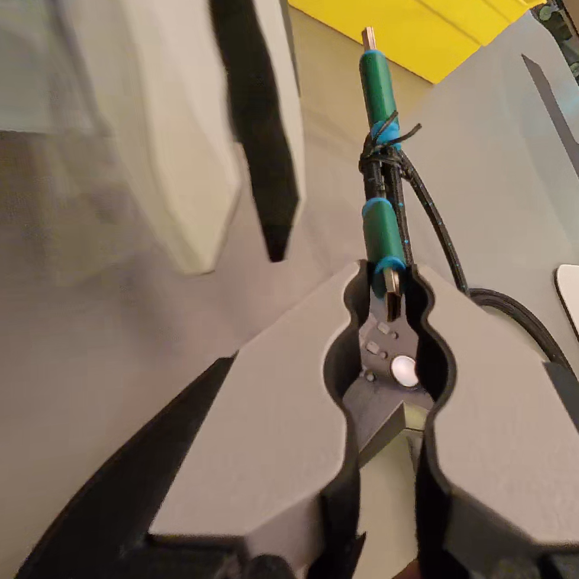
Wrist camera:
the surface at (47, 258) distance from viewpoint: 18.3 cm.
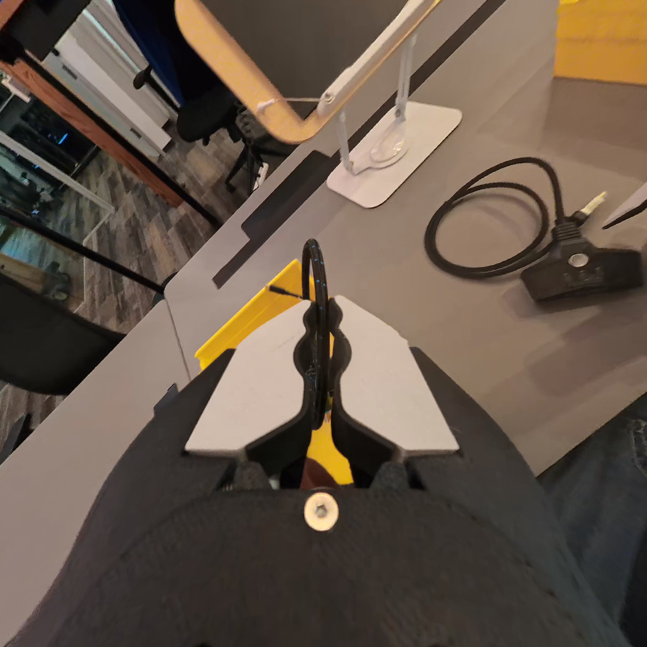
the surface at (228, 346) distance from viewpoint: 41.9 cm.
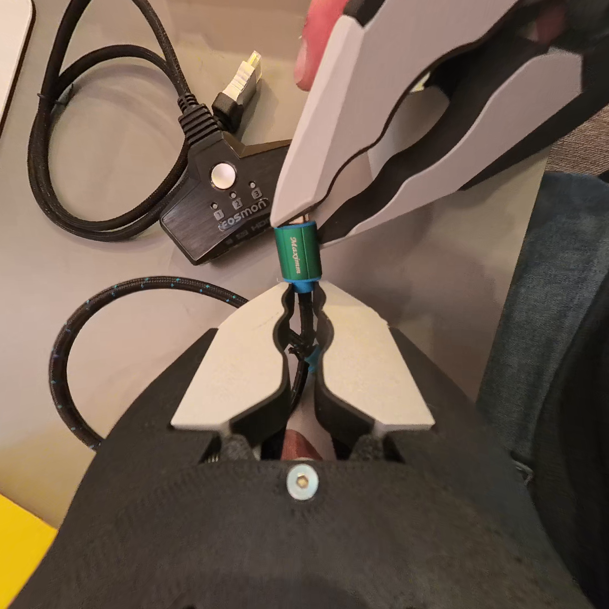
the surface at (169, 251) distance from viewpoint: 18.5 cm.
